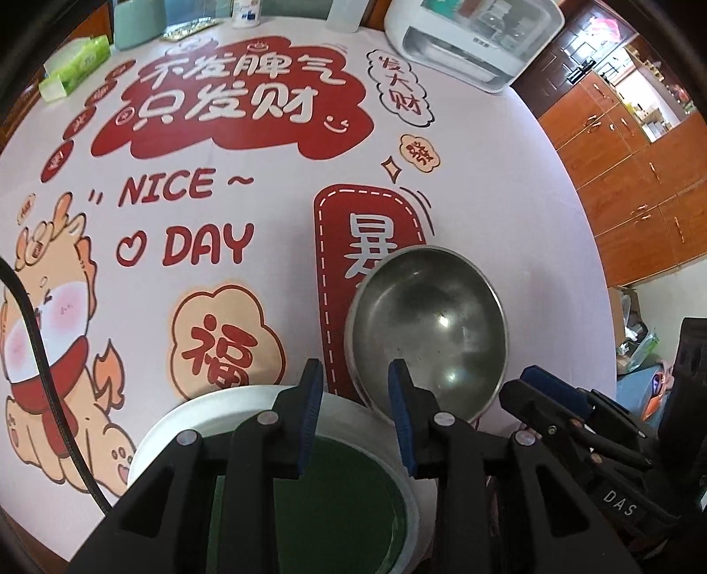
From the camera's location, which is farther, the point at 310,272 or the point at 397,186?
the point at 397,186

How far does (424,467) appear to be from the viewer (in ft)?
0.214

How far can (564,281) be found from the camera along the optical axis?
11.32 inches

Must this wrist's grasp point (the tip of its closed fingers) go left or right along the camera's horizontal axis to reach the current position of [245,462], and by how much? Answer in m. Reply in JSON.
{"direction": "left", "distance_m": 0.027}

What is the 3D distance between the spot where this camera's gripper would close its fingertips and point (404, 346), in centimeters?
4.7

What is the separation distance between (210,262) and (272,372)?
3.51 inches

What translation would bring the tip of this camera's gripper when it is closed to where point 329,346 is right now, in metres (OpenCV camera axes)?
(-0.015, -0.003, 0.054)

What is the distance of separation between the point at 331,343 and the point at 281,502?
0.117m

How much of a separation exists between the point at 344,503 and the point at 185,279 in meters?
0.186

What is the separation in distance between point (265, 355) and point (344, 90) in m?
0.306

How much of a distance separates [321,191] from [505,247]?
0.201 metres

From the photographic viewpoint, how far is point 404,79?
0.300m

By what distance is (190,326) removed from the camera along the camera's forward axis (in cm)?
16.0

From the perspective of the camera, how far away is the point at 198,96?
202 millimetres

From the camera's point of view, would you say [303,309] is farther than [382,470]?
Yes

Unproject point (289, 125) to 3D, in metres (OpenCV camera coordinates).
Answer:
(-0.061, -0.170, 0.221)

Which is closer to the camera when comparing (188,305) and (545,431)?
(545,431)

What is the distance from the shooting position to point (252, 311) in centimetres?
17.5

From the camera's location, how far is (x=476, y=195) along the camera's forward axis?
0.266 meters

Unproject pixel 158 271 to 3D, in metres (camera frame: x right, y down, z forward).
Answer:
(-0.140, -0.020, 0.160)

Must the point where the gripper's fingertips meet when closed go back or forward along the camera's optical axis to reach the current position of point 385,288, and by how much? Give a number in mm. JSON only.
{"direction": "forward", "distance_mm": 22}

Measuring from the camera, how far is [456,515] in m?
0.043

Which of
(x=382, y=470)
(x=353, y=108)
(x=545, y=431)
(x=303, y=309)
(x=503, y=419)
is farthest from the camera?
(x=353, y=108)

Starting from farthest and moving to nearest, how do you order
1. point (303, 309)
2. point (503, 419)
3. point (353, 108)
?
point (353, 108) > point (503, 419) > point (303, 309)

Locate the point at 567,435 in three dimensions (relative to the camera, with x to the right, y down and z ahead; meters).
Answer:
(0.105, 0.066, 0.088)

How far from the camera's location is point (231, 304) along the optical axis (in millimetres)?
172

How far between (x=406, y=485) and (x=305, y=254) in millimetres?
176
